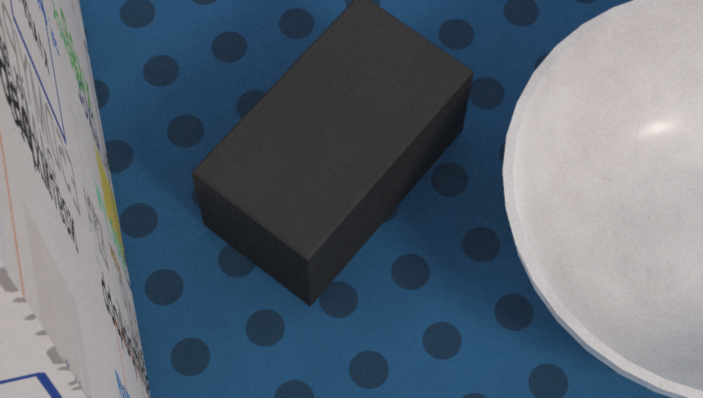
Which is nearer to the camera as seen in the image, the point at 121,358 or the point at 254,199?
the point at 121,358

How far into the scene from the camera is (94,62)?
45.5cm

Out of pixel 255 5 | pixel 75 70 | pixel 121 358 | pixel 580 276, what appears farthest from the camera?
pixel 255 5

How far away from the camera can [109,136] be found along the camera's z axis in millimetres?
444

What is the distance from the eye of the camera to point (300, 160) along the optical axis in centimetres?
39.5

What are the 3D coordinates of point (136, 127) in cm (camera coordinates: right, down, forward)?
(-7.2, -2.4, 44.5)

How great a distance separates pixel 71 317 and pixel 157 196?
7.21 inches

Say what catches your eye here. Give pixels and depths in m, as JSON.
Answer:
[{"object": "box", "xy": [333, 148], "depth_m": 0.396}]

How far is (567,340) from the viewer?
0.417 metres

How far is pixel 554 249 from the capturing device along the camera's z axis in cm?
41.2

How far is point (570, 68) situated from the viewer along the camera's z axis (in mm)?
412

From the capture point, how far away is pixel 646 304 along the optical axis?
1.369ft

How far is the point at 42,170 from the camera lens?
257 mm

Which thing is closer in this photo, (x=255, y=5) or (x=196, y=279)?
(x=196, y=279)

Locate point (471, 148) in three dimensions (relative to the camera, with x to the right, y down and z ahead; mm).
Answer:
(40, -17, 443)

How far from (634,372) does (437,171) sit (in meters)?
0.108

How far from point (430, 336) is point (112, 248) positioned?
0.103 meters

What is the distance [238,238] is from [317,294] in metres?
0.030
